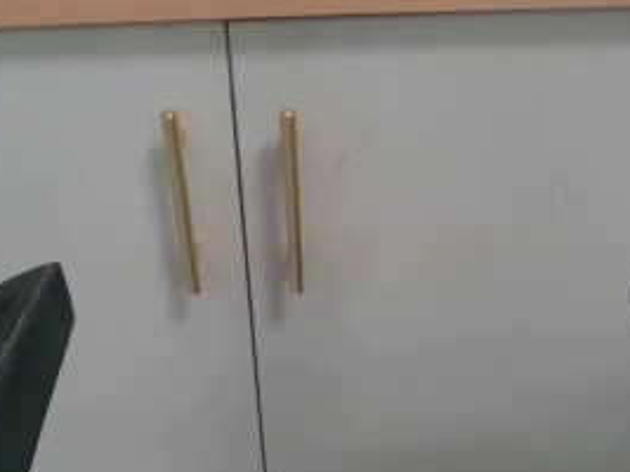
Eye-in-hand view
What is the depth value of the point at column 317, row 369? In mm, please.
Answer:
688 mm
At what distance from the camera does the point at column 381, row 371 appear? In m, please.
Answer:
0.691 m
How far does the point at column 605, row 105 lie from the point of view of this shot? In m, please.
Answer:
0.566 m
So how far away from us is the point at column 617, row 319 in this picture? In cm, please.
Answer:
67.0 cm
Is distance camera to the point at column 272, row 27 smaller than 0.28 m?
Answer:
No
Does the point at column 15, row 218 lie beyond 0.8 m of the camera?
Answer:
No
